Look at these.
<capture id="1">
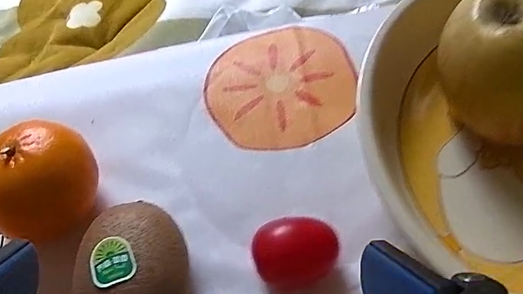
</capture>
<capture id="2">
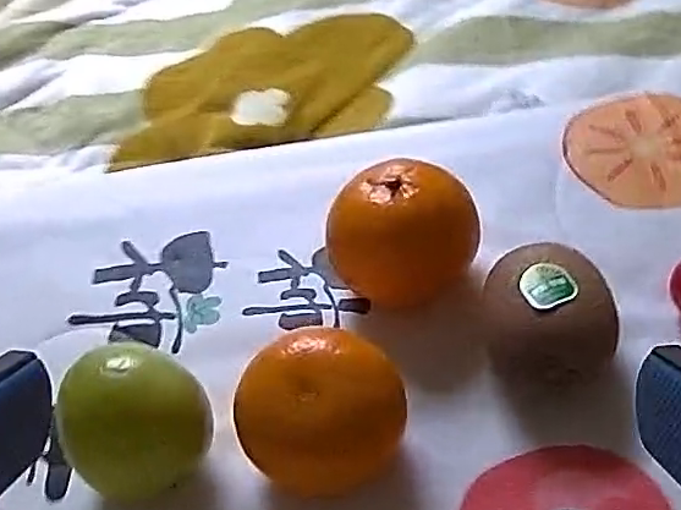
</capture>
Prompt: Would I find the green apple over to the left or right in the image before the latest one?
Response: right

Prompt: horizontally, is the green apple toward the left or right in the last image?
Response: left

